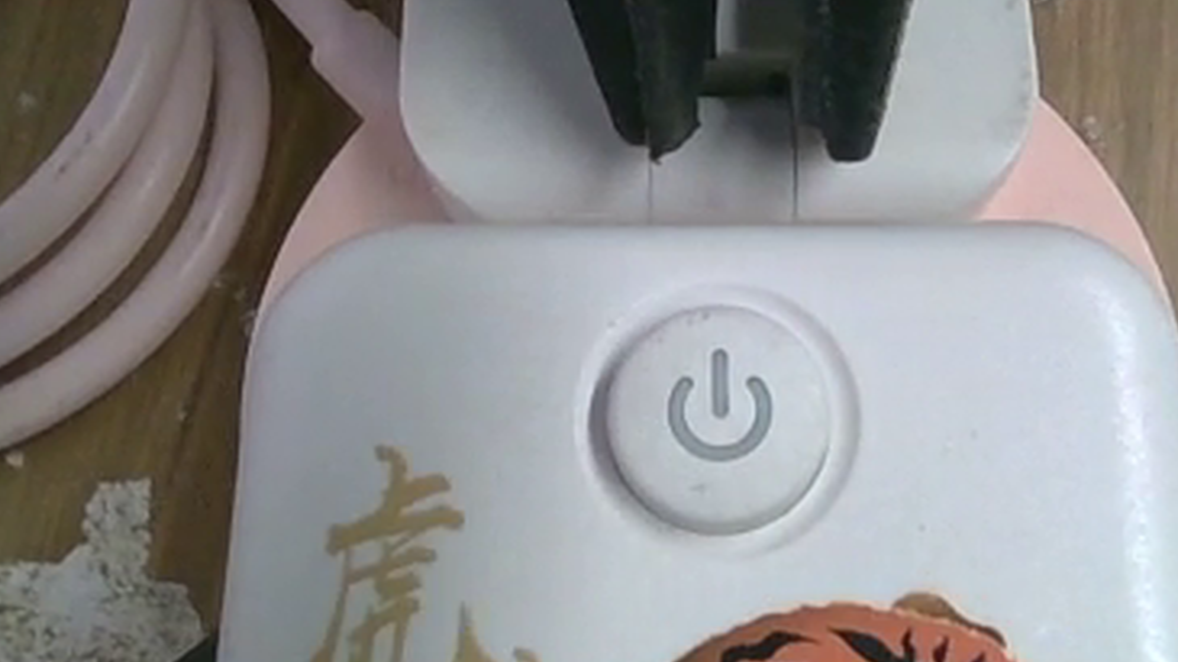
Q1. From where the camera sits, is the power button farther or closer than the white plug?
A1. closer

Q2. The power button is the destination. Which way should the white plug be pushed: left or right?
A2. right

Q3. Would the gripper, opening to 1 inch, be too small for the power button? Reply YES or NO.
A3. NO

